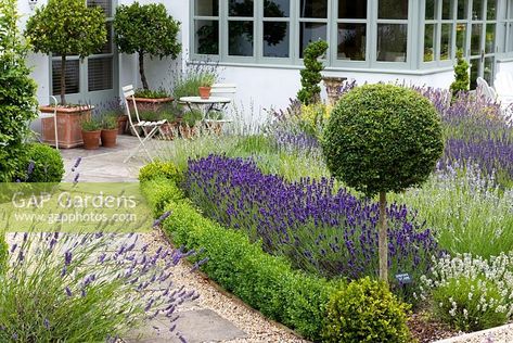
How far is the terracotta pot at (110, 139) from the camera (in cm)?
1322.7
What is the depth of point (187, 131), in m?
10.89
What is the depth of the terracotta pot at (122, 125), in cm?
1460.2
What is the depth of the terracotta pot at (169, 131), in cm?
1389.1
